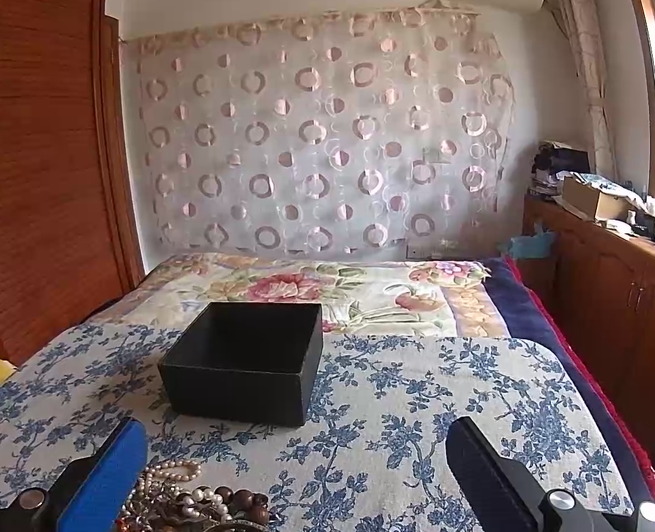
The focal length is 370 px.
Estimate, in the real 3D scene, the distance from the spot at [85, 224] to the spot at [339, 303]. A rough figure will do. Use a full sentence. The estimated distance from the spot at [339, 303] to the spot at [85, 224] is 37 inches.
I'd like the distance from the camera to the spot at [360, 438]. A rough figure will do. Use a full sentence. From the lens, the spot at [360, 438] is about 11 inches away.
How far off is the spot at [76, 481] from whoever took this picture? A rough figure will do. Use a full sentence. As far as I can tell, the spot at [76, 481] is 2 inches from the camera.
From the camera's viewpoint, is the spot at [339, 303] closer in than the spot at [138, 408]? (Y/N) N
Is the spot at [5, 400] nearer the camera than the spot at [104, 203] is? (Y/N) Y
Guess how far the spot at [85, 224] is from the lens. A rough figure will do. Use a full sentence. In camera coordinates, the spot at [85, 224] has a depth of 44 inches.
